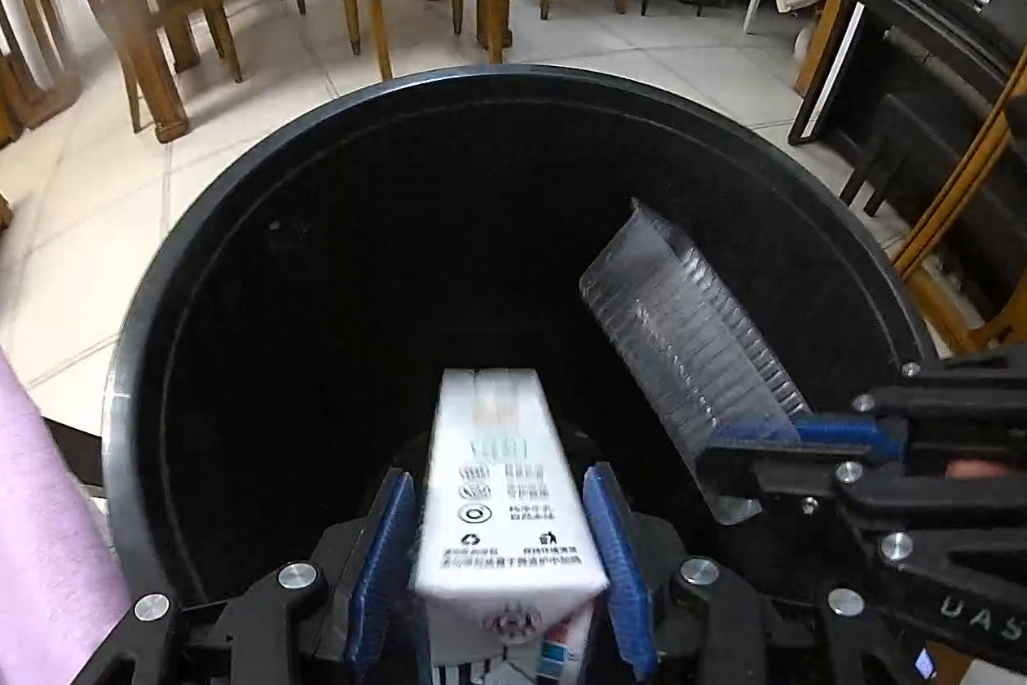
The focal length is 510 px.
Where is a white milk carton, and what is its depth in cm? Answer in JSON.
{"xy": [511, 579], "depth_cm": 8.2}
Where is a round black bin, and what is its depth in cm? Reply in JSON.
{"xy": [420, 225], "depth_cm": 21.7}
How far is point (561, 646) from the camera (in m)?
0.09
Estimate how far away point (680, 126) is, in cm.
19.8
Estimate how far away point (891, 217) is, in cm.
133.1
